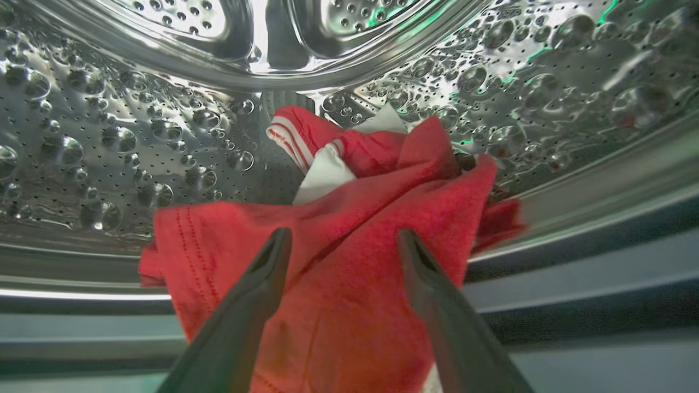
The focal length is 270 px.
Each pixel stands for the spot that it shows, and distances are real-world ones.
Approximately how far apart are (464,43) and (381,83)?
9.1 centimetres

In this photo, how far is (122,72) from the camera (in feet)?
0.827

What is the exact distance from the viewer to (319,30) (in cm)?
27.9

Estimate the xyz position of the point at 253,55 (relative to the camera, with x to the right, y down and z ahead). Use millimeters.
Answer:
(-106, -169, 290)

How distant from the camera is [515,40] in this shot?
22.3cm

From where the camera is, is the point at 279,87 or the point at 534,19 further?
the point at 279,87

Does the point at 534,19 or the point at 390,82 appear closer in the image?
the point at 534,19

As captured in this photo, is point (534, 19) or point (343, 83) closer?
point (534, 19)

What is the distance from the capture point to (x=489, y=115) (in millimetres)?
241

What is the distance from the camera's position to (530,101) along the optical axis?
0.216m

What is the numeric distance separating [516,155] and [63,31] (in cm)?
42.4

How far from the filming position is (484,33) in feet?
0.791

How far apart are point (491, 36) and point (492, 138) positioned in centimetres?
9.5

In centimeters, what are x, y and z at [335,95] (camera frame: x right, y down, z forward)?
(-1.7, -13.5, 31.6)

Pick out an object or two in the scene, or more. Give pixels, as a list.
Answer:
- dimpled steel drum (109, 136)

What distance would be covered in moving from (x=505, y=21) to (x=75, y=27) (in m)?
0.395

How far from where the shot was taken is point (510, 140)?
22.6 cm

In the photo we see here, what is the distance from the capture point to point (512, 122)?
0.227 m
